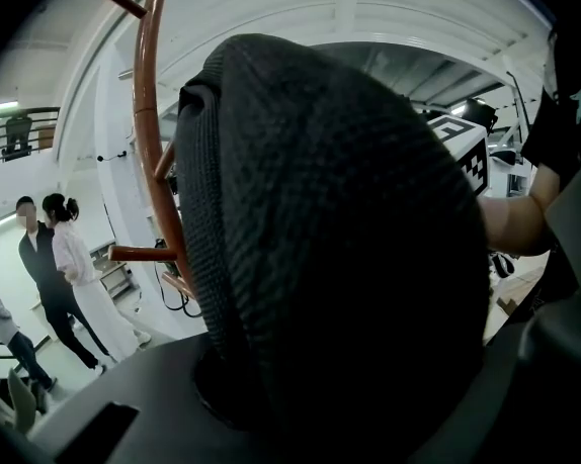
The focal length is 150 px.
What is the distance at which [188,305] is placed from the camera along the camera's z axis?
0.77 meters

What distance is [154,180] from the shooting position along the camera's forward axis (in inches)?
5.89

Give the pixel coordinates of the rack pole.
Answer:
(151, 132)

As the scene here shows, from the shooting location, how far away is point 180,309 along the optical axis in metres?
0.75

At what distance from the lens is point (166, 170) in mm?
150

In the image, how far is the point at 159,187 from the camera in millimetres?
156

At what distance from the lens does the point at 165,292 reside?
0.69 m

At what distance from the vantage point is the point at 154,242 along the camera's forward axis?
2.218 feet

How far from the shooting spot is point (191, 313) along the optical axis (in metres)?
0.76
